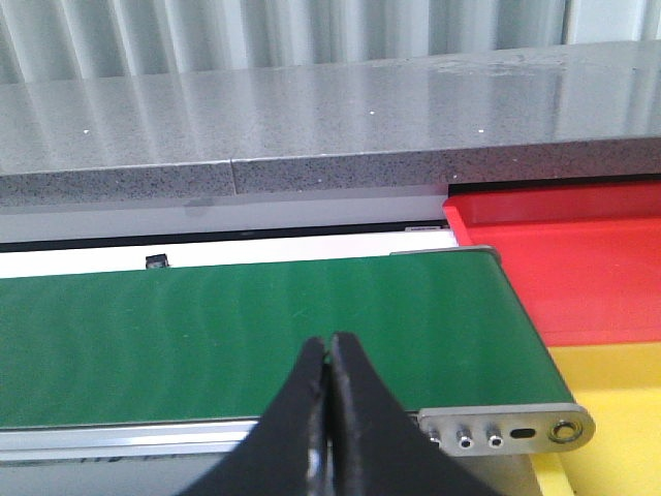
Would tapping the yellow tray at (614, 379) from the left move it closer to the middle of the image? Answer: no
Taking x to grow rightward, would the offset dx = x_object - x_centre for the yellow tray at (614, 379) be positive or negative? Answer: positive
